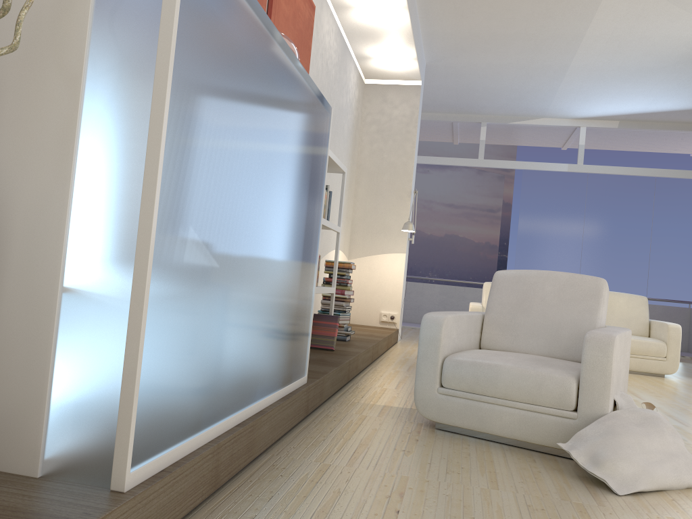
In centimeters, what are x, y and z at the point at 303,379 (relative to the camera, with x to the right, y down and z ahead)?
(-21, 59, 294)

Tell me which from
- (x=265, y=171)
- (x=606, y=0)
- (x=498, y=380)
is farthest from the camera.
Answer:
(x=606, y=0)

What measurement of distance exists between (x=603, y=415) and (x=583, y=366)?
0.71 ft

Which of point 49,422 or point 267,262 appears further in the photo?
point 267,262

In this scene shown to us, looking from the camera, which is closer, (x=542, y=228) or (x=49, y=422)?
(x=49, y=422)

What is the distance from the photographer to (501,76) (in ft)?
26.1

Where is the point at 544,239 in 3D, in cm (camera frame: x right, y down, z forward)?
(316, -32, 955)

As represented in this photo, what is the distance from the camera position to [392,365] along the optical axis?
5.14 meters

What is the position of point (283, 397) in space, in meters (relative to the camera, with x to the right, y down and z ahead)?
(-0.27, 0.60, 2.60)

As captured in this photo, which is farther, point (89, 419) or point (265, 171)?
point (265, 171)

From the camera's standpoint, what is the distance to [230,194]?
183 cm

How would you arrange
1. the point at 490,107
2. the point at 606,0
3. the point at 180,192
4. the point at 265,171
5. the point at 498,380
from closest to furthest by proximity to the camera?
the point at 180,192 → the point at 265,171 → the point at 498,380 → the point at 606,0 → the point at 490,107

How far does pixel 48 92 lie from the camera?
146 cm

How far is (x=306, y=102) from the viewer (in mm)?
2568

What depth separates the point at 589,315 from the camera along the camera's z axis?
319 cm

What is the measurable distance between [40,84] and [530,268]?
8.92 metres

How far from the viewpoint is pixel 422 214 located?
15.3 metres

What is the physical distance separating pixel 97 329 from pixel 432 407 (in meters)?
1.95

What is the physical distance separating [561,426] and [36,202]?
227 cm

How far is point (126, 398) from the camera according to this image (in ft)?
4.53

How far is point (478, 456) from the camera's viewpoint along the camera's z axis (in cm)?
256

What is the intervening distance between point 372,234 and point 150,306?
6.08 meters

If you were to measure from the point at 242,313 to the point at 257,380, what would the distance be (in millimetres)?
343
